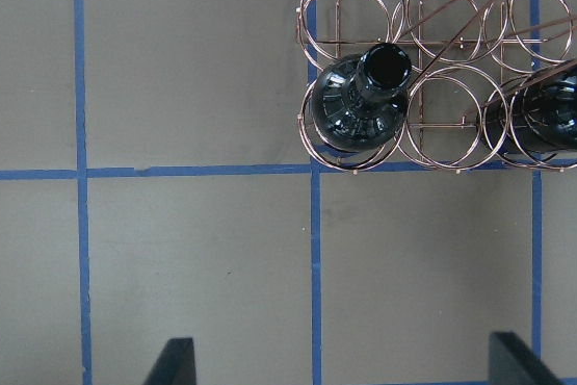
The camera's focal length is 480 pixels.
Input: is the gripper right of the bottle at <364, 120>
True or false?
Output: false
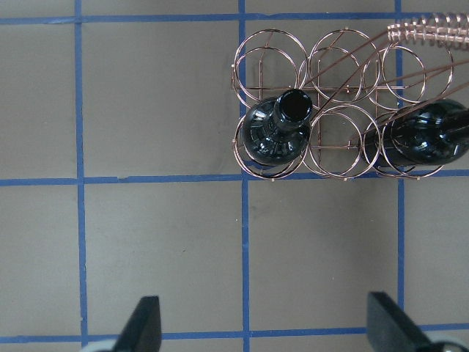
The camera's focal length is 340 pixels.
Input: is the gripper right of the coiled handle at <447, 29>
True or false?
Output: false
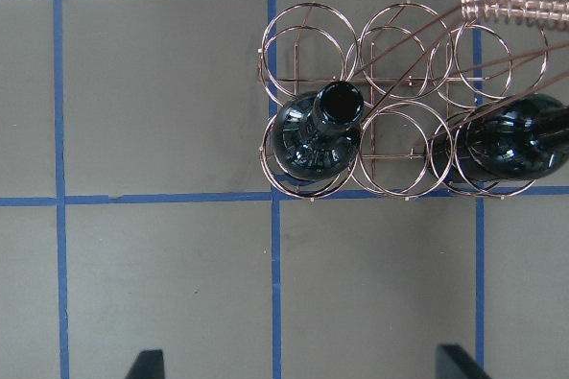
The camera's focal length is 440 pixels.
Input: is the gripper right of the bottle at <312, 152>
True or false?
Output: false
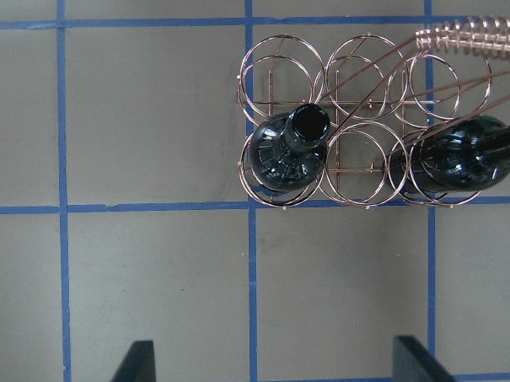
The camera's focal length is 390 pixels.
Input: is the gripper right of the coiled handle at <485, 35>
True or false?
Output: false
